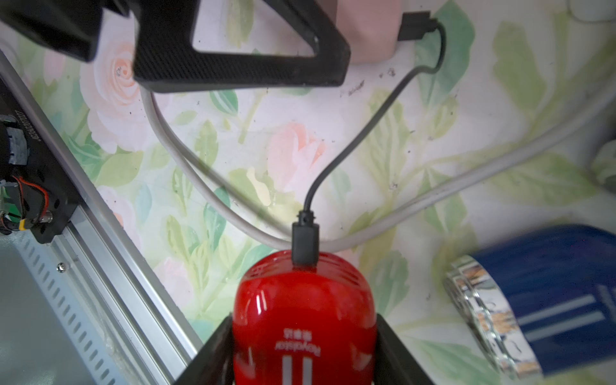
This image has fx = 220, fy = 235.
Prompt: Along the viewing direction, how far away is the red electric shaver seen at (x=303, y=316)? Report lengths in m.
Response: 0.069 m.

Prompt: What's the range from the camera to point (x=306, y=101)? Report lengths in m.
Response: 0.146 m.

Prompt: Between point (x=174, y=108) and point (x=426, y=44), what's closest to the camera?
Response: Point (x=426, y=44).

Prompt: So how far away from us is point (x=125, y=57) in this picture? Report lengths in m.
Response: 0.189 m.

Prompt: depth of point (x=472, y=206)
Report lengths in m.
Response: 0.123 m.

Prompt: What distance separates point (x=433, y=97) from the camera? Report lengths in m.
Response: 0.125 m.

